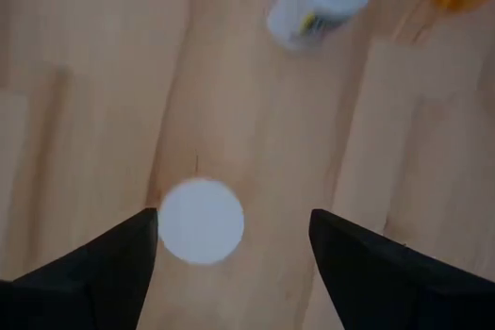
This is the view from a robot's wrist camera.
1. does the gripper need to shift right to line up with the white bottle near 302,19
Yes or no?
Yes
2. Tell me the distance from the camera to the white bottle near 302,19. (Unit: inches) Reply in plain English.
Close to 7.2 inches.
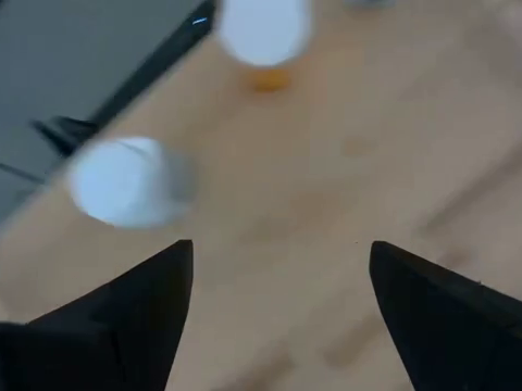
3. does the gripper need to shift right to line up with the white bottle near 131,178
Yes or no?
No
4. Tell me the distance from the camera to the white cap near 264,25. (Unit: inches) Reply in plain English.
Close to 6.9 inches.
